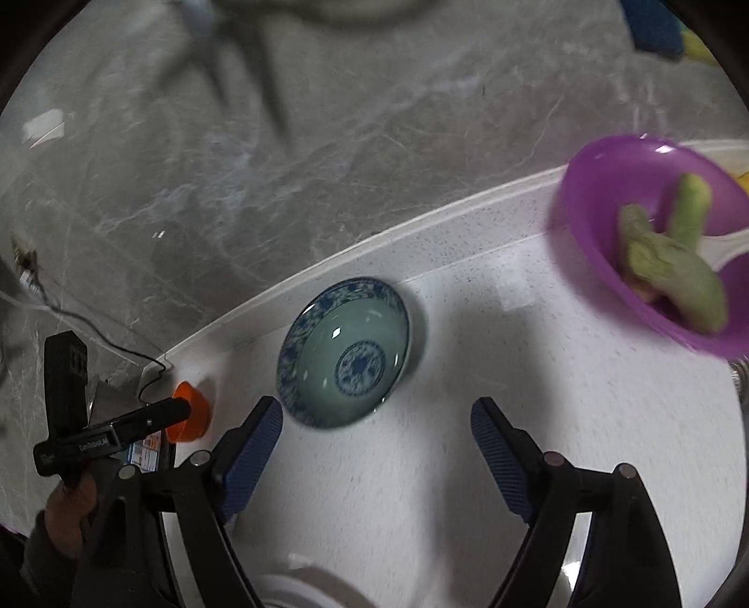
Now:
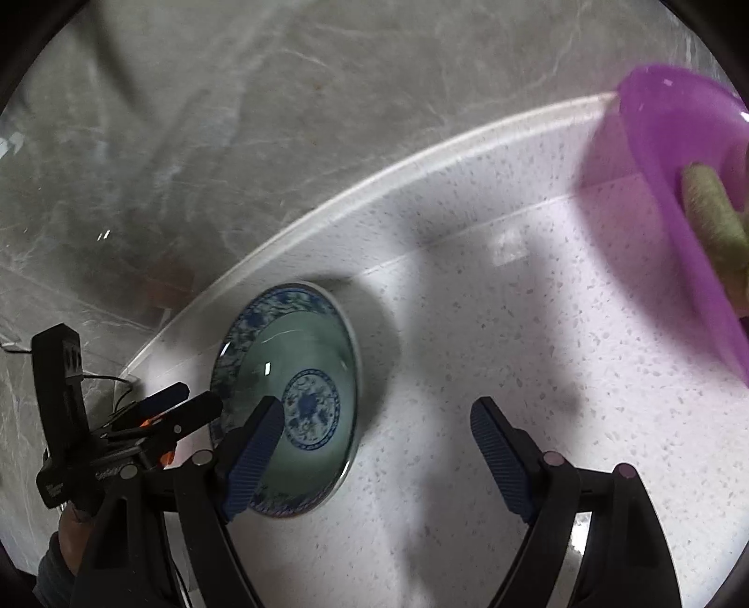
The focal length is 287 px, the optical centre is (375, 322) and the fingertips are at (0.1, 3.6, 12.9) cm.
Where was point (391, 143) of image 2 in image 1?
[433, 197]
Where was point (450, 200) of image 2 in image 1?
[465, 235]
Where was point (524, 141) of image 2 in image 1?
[510, 199]
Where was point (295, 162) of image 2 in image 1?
[376, 201]
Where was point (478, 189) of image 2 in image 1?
[482, 228]
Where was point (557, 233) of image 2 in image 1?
[533, 258]
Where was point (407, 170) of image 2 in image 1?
[441, 214]
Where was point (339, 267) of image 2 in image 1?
[389, 274]
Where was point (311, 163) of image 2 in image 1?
[385, 203]
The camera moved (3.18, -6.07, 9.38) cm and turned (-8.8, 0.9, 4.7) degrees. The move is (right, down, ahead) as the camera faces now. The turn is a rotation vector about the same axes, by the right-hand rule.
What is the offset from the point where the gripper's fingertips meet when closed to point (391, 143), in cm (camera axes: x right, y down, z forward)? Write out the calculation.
Same point in image 1: (433, 197)
Lens distortion: too large to triangulate
Depth by eye ≈ 13.9 cm
Right of the camera ≈ 0.9 cm
Down from the camera ≈ -10.1 cm
From the fingertips = (right, down, depth) - fingertips = (0.9, -10.1, 13.9) - (0.1, 3.6, 12.9) = (0.8, -13.7, 1.0) cm
Would closing now pinch that exact spot? no
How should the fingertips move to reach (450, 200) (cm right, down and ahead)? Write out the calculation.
Same point in image 1: (465, 235)
Lens distortion: small
With the camera's turn undone = (465, 235) rotated by (8.8, -0.9, -4.7) degrees = (456, 177)
Parallax in y = 177 - 200 = -23 px
Pixels from centre = 177 - 322 = -145 px
Depth = (focal length · move down - pixels from centre · move ahead) / parallax = (287 · (-6.07) - (-145) · 9.38) / (-23) = (-1742.09 - (-1360.1)) / (-23) = -381.99 / (-23) = 16.6 cm
Right of the camera ≈ 4.7 cm
Down from the camera ≈ -7.7 cm
From the fingertips = (right, down, depth) - fingertips = (4.7, -7.7, 16.6) - (0.1, 3.6, 12.9) = (4.6, -11.3, 3.7) cm
Would closing now pinch that exact spot? no
